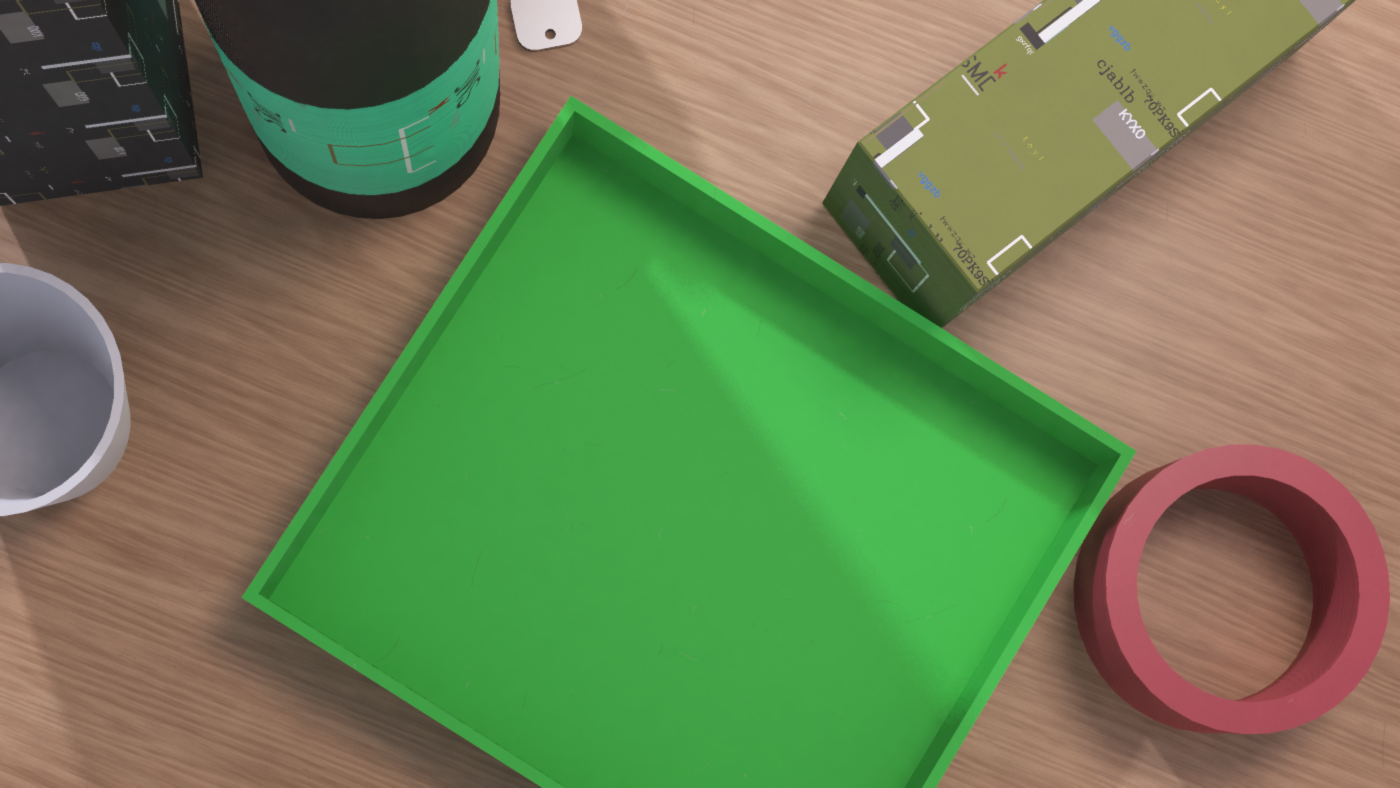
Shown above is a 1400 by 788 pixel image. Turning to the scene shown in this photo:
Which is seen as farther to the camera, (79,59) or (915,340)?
(915,340)

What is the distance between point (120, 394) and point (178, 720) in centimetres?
13.3

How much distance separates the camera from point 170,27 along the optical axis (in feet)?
2.667

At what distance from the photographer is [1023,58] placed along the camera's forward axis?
777 millimetres

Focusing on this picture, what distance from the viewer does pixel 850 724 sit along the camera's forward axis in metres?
0.836

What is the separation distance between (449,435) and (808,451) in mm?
126

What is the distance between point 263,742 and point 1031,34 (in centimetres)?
35.1

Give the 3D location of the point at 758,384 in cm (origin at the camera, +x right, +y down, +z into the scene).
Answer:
(2.1, -0.3, 84.9)

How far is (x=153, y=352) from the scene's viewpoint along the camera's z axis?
2.750 feet

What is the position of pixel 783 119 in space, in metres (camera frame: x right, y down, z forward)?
(0.030, -0.099, 0.866)

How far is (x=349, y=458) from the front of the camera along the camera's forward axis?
0.808 m

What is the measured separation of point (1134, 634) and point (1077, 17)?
0.204m

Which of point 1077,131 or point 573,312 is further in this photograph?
point 573,312

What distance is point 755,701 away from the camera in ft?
2.737

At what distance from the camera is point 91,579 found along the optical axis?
82.6 centimetres

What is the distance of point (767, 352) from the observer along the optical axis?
0.851 m

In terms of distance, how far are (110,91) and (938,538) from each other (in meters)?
0.321

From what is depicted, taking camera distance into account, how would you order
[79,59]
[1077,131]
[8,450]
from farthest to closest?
[8,450] > [1077,131] > [79,59]

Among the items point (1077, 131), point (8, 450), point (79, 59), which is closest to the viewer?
point (79, 59)

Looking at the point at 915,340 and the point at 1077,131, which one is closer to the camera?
the point at 1077,131

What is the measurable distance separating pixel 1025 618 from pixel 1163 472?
6.8cm

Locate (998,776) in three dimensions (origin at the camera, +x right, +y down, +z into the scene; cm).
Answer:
(10.4, 13.3, 84.0)

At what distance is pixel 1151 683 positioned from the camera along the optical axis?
2.624 ft
